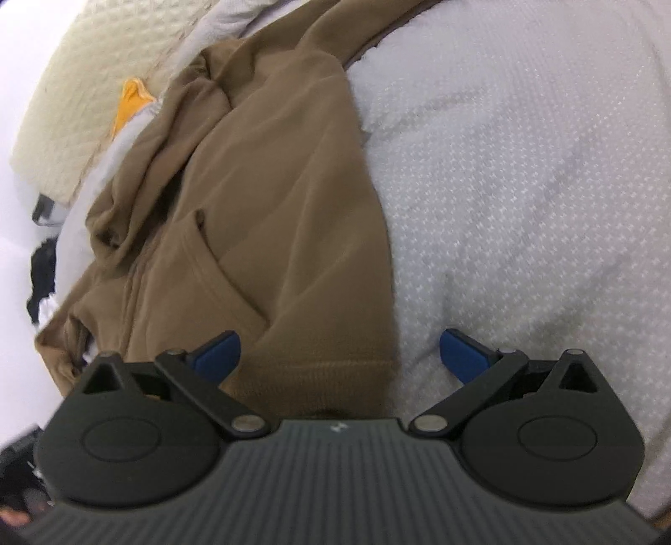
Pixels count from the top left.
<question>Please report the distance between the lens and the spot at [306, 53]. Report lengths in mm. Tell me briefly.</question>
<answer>Its depth is about 264 mm.</answer>
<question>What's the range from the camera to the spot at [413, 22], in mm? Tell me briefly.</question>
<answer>The depth is 261 mm.</answer>
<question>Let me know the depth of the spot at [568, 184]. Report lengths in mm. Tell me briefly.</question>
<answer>It's roughly 129 mm from the lens.</answer>
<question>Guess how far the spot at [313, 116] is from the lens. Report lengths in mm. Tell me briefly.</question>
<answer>That's 230 mm.</answer>
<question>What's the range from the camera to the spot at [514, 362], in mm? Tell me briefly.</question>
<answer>Around 79 mm.</answer>
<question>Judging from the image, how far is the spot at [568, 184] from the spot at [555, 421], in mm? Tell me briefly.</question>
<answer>My estimate is 132 mm.</answer>
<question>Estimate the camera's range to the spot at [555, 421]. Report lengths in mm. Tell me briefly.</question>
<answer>Roughly 48 mm.</answer>
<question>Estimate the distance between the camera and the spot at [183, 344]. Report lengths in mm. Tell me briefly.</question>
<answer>It's 192 mm away.</answer>
